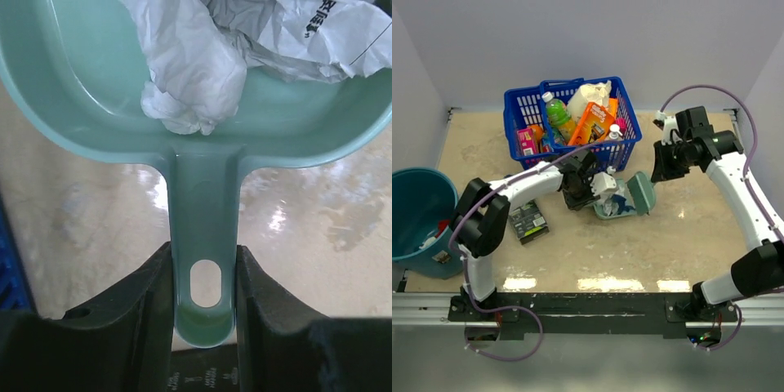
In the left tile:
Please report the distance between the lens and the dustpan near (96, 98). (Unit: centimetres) 14.0 cm.
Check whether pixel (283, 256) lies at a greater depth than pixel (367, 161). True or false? True.
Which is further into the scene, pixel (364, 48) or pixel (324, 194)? Pixel (324, 194).
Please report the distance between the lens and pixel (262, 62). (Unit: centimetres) 11.5 cm.
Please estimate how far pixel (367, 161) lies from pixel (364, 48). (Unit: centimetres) 8.0 cm.
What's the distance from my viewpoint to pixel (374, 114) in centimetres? 10.3 cm.
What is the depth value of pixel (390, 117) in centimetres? 9.8 cm.
